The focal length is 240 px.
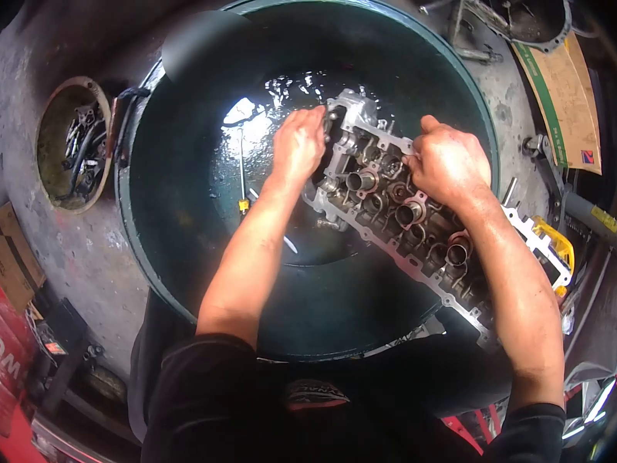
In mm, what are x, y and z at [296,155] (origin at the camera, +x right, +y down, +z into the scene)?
(-17, -110, 334)

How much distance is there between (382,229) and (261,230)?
0.644 ft

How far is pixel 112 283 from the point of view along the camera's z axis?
585 mm

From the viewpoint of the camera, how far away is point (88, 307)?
598 millimetres

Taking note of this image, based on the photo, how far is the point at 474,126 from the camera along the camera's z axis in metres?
0.280

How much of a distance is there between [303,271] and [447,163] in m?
0.448

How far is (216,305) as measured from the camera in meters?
0.269

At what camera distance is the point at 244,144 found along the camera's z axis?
462 millimetres

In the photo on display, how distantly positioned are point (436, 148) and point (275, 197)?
224 millimetres

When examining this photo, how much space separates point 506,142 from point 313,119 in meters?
0.673

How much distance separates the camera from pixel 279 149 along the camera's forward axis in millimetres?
359

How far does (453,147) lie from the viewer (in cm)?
22.1

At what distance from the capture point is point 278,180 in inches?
13.77

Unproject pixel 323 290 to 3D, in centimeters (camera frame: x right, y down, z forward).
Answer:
(3.5, 13.2, 52.2)

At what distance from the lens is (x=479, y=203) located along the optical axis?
0.209 meters

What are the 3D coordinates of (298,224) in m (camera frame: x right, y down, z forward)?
(-0.024, -0.017, 0.553)

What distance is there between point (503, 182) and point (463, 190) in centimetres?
63.0
